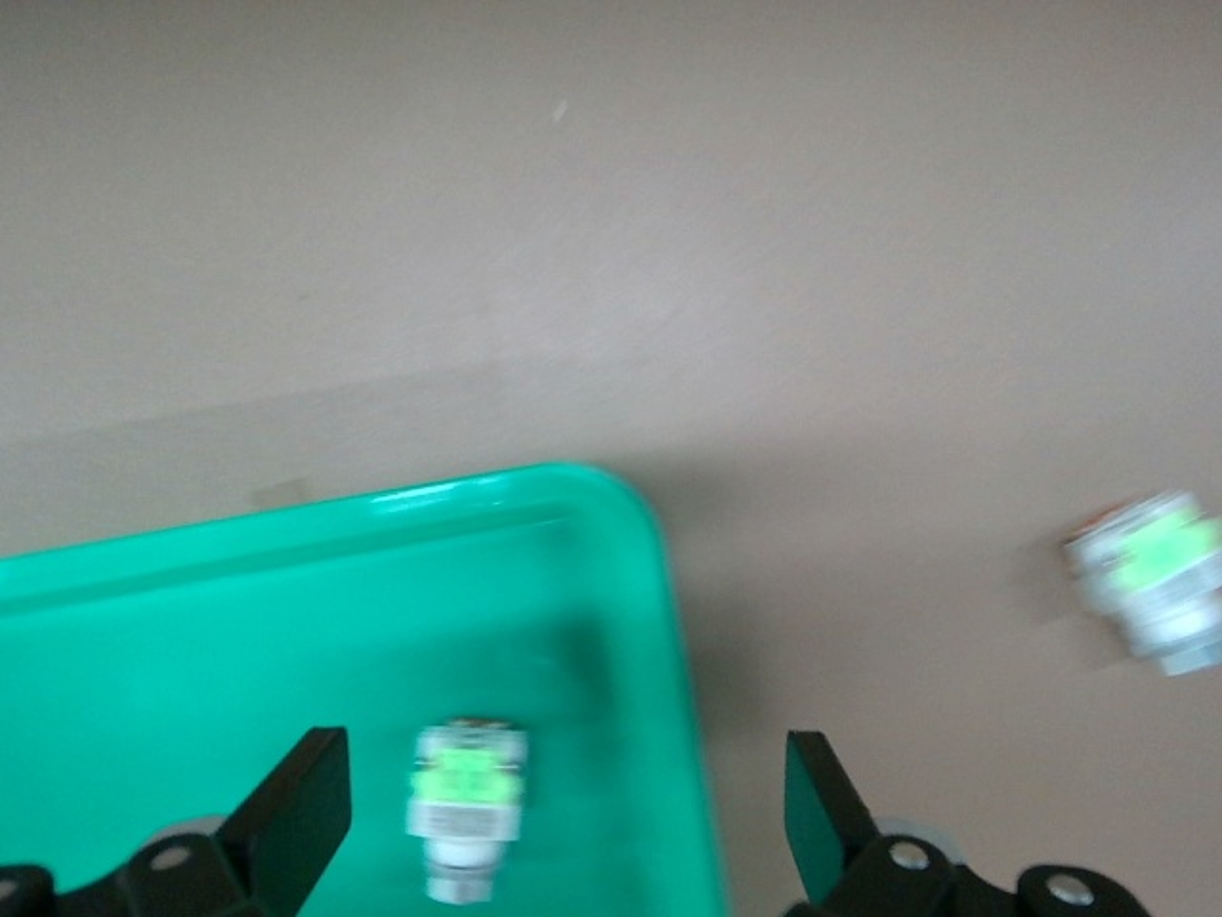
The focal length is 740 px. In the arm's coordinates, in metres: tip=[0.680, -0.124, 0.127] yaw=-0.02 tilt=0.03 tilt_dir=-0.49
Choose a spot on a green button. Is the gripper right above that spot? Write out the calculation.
Green button: at (464, 791)
Where the gripper would land: (581, 583)
Error right in the image ≈ -0.047 m
Error up in the image ≈ -0.078 m
Image right, in the arm's axes = (cos(yaw), sin(yaw)) = (cos(-0.02), sin(-0.02)) = (1.000, -0.020)
Image up, in the arm's axes = (-sin(yaw), cos(yaw)) = (0.020, 1.000)
Move = error right · image right + error up · image up = -0.047 · (1.000, -0.020) + (-0.078) · (0.020, 1.000) = (-0.049, -0.077) m
New position = tip + move = (0.680, -0.124) + (-0.049, -0.077) = (0.631, -0.201) m
Length of the move = √((-0.049)² + (-0.077)²) = 0.091 m
Lined up (within 0.02 m)? 0.091 ≥ 0.02, so no
